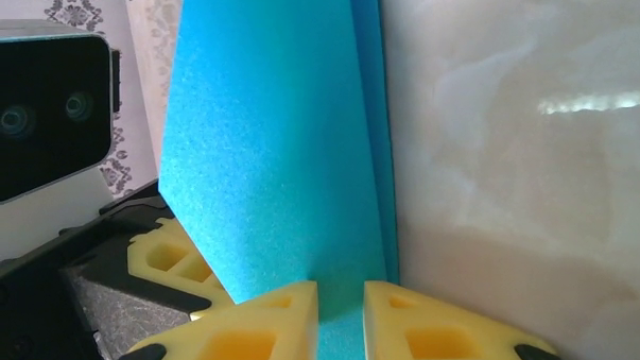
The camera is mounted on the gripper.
the cyan-blue paper at pixel column 277, row 181 offset above or below gripper aim (wrist camera):
up: 2.5 cm
lateral correction for the cyan-blue paper at pixel column 277, row 181:
left
gripper approach distance the cyan-blue paper at pixel column 277, row 181:
1.0 cm
